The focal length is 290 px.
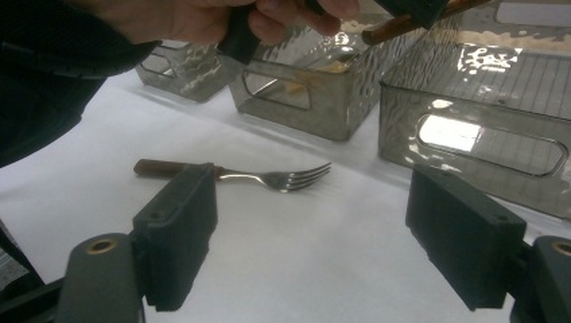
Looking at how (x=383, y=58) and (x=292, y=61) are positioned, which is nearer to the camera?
(x=383, y=58)

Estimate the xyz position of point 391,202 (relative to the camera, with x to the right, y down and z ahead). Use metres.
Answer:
(0.084, 0.032, 0.233)

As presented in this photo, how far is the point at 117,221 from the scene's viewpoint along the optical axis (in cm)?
26.3

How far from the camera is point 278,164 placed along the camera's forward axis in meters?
0.284

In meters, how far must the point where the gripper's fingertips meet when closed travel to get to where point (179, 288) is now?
0.059

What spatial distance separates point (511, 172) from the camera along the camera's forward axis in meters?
0.197

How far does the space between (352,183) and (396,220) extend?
1.90 inches

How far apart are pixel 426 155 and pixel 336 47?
0.275 metres

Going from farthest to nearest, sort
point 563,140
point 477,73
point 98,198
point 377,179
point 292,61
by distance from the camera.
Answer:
point 292,61
point 477,73
point 98,198
point 377,179
point 563,140

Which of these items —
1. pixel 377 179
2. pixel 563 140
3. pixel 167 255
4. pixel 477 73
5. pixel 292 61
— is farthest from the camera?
pixel 292 61

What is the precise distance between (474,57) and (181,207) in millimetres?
421

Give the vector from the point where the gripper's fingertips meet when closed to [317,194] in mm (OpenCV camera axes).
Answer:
(18, 21, 138)

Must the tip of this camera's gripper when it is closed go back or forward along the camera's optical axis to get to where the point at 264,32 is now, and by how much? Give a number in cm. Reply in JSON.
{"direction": "forward", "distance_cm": 6.6}

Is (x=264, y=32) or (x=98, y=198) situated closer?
(x=264, y=32)

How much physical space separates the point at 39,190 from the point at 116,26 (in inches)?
10.13

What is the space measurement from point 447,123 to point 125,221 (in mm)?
315

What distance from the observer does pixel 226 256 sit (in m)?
0.221

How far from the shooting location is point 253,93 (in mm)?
344

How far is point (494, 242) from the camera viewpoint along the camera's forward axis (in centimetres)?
6.4

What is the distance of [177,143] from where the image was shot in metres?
0.336

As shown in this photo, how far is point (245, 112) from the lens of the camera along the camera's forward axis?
1.151ft

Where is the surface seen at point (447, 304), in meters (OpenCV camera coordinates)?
(0.097, 0.086, 0.174)

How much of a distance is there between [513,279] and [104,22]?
19.3cm

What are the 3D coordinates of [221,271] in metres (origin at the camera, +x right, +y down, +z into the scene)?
(-0.046, 0.080, 0.212)

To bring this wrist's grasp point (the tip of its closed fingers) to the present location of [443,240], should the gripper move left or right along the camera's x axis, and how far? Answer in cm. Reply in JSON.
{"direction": "right", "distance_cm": 3.5}

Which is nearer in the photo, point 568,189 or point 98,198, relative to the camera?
point 568,189

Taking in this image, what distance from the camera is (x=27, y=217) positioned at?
0.937 ft
